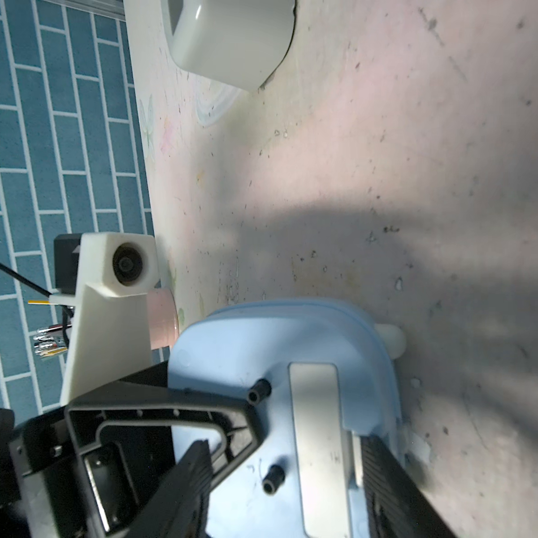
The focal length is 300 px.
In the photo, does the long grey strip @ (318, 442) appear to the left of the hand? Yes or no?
no
